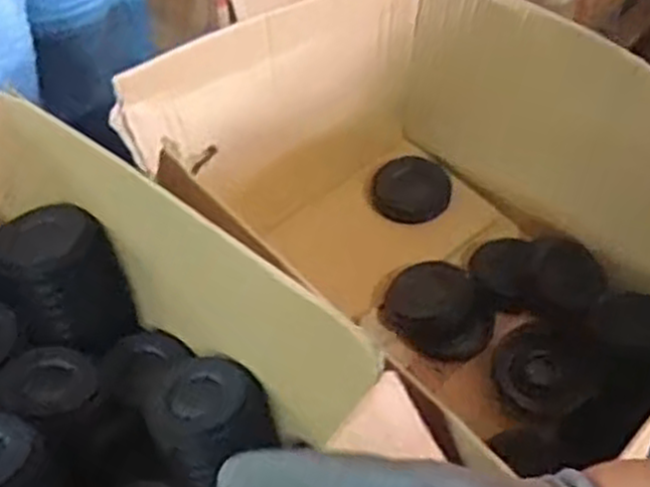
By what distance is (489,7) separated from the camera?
1.036 m

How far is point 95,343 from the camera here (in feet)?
3.241

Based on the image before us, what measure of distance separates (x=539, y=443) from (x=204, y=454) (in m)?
0.416

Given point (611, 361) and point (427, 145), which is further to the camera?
point (427, 145)

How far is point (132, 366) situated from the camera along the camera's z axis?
96.1cm

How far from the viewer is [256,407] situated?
2.963ft

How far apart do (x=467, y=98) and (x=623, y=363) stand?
0.452m

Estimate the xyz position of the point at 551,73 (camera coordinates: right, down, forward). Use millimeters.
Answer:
(328, -245, 1138)

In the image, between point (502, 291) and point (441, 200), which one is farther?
point (441, 200)

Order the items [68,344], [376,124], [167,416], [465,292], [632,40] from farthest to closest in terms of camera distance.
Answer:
[632,40] → [376,124] → [465,292] → [68,344] → [167,416]

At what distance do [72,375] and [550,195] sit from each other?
0.873 meters

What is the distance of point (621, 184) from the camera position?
1350mm

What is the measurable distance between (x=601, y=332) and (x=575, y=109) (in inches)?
13.68

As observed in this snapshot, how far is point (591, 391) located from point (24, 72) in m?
0.848

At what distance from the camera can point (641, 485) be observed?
1.197ft

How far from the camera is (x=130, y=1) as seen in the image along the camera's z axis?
112.9 centimetres

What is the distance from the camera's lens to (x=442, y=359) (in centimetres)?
108.0

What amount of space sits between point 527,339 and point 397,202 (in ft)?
1.011

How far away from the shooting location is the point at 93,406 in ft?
2.912

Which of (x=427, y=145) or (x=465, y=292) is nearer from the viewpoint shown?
(x=465, y=292)

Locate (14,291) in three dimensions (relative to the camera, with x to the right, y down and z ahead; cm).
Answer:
(-38.1, 5.9, 96.1)

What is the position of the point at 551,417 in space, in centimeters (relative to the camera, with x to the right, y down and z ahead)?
(28.9, 22.1, 100.3)

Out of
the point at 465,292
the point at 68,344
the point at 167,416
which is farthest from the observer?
the point at 465,292
